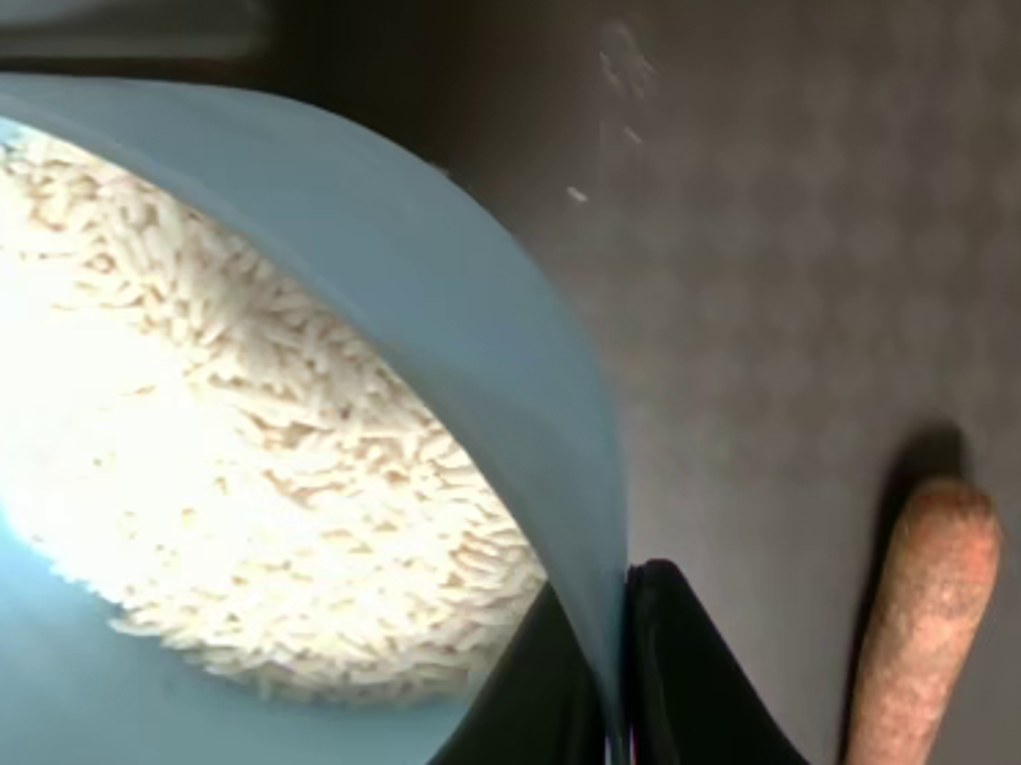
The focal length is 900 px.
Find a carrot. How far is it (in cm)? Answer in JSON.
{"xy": [939, 570], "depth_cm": 21.6}
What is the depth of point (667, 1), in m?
0.20
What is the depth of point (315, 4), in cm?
18.9
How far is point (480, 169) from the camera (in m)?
0.20
